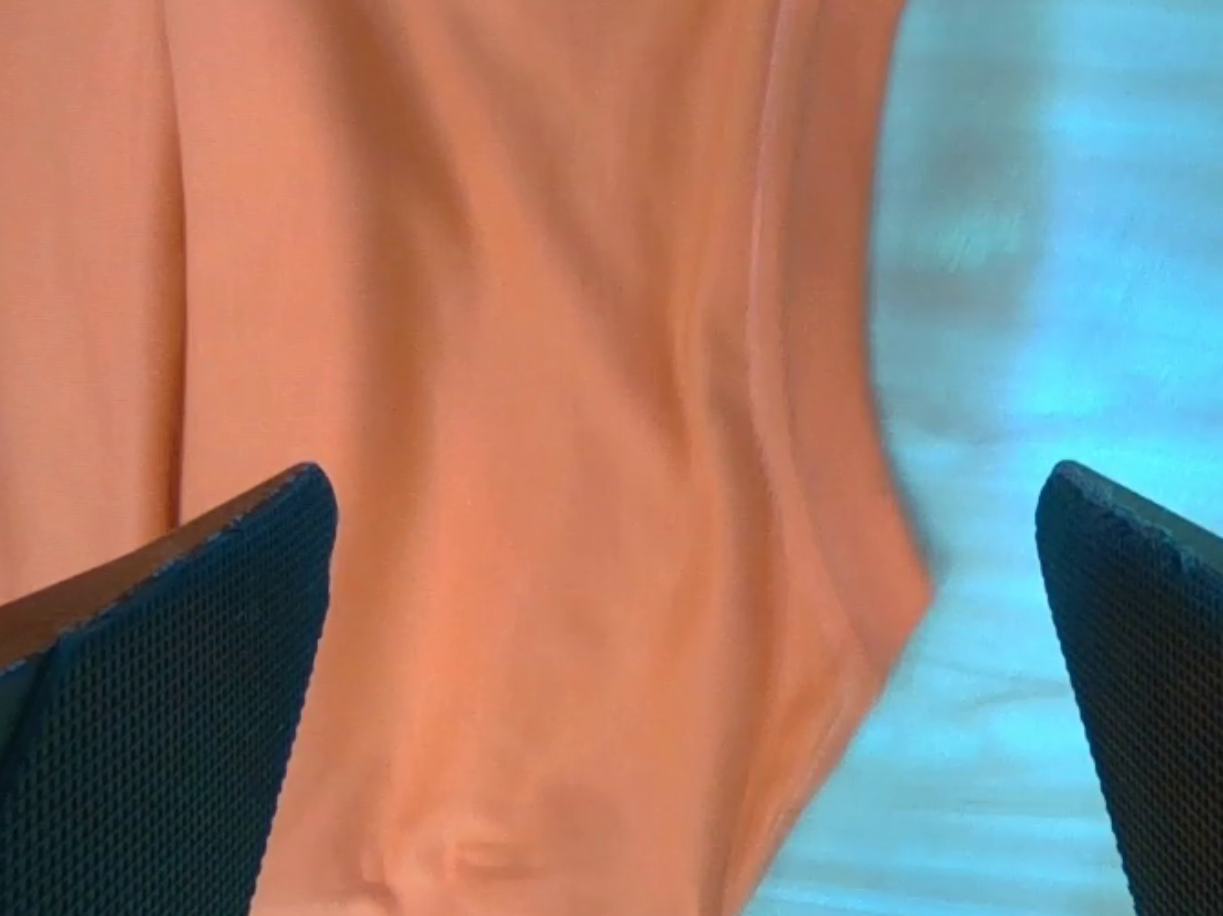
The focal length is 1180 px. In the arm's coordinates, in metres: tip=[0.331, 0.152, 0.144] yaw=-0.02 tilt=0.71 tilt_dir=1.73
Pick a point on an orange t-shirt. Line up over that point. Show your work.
Orange t-shirt: at (221, 64)
Where the gripper would land: (784, 314)
Error right in the picture ≈ -0.135 m
Error up in the picture ≈ 0.059 m
Picture right, in the arm's axes = (cos(yaw), sin(yaw)) = (cos(-0.02), sin(-0.02)) = (1.000, -0.020)
Picture up, in the arm's axes = (-sin(yaw), cos(yaw)) = (0.020, 1.000)
Move = error right * picture right + error up * picture up = -0.135 * (1.000, -0.020) + 0.059 * (0.020, 1.000) = (-0.134, 0.062) m
Goal = tip + move = (0.331, 0.152) + (-0.134, 0.062) = (0.197, 0.214) m
Length of the move = sqrt((-0.134)^2 + 0.062^2) = 0.148 m
Already lined up (within 0.02 m)? 0.148 >= 0.02, so no
